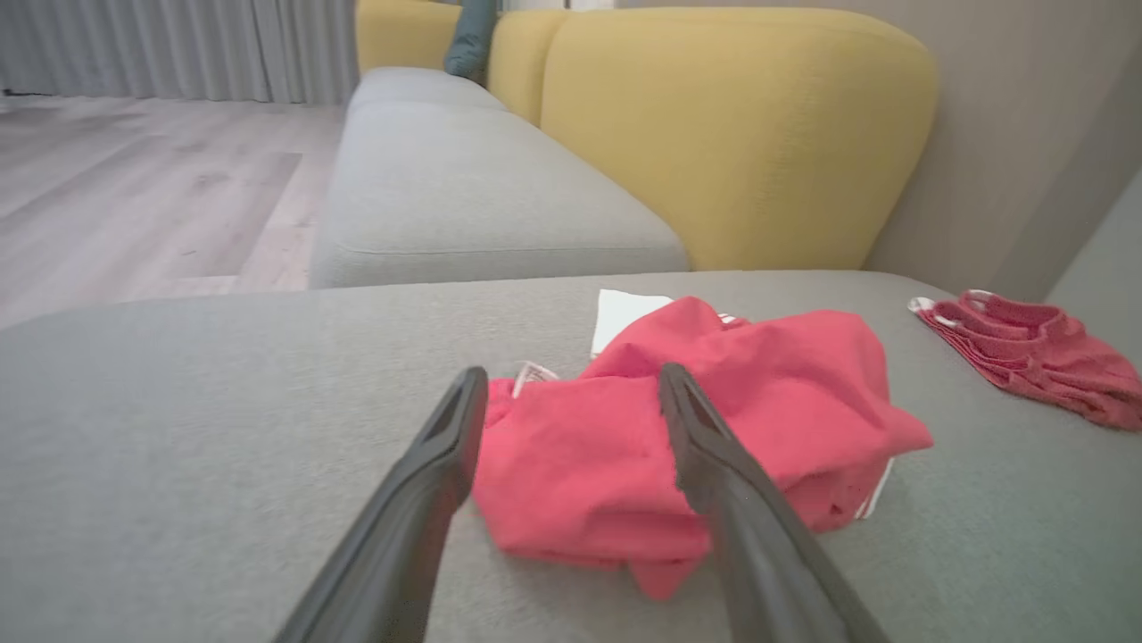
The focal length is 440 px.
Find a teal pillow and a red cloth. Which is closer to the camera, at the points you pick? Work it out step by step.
Teal pillow: pixel (466, 61), depth ≈ 205.0 cm
Red cloth: pixel (581, 501), depth ≈ 16.5 cm
Depths: 16.5 < 205.0
Closer to the camera: red cloth
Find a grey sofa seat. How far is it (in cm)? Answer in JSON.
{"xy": [466, 202], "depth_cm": 64.2}
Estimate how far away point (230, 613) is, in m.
0.17
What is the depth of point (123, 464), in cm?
21.1
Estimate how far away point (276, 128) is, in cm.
235.2
